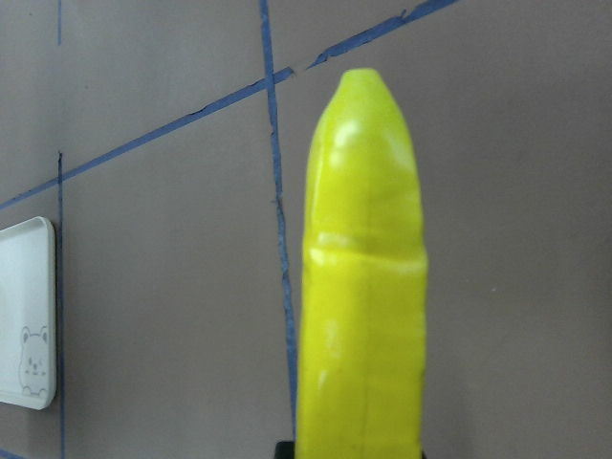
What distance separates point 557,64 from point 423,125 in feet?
0.280

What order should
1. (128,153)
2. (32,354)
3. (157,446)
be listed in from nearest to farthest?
(157,446) < (128,153) < (32,354)

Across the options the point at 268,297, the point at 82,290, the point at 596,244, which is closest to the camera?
the point at 596,244

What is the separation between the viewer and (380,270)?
0.346ft

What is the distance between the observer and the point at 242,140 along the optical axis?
41.0 cm

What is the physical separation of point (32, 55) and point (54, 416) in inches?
21.97

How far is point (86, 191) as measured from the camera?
1.900ft

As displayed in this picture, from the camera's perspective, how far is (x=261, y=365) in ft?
1.245

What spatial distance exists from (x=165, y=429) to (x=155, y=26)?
44.3 cm

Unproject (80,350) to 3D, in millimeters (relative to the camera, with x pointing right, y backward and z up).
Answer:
(-290, -565, -157)

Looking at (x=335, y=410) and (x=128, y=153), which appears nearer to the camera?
(x=335, y=410)

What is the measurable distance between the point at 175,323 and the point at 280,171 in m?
0.198

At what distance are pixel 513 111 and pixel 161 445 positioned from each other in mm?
445

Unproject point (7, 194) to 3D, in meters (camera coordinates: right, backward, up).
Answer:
(-0.505, -0.742, 0.056)

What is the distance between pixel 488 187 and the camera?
27.7 cm

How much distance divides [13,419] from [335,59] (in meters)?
0.712

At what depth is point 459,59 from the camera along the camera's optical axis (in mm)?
293

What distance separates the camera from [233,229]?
41.0cm

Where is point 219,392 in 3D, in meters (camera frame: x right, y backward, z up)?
(-0.081, -0.408, -0.152)

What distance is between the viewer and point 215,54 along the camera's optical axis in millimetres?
441

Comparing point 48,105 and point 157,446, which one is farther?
point 48,105

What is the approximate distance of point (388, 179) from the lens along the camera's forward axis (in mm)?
107
